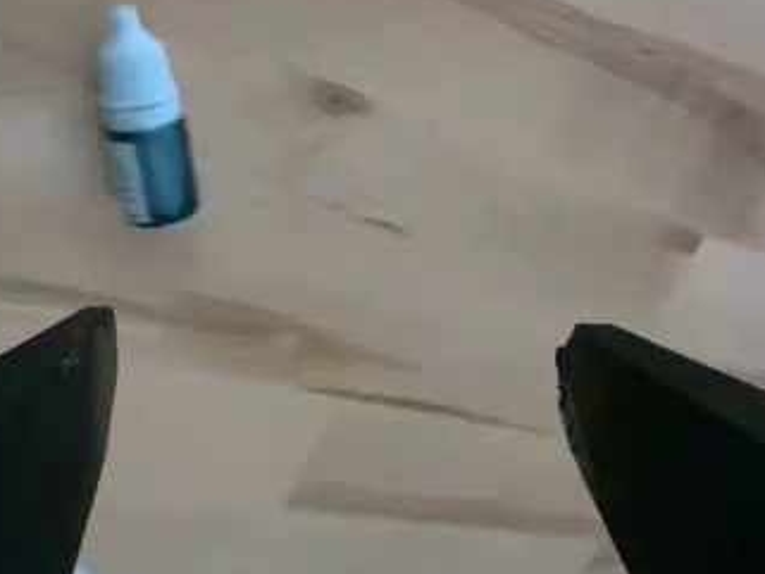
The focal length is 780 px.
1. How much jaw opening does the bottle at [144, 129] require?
18 millimeters.
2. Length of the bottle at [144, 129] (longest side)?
52 millimeters.
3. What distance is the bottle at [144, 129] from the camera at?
176 millimeters.
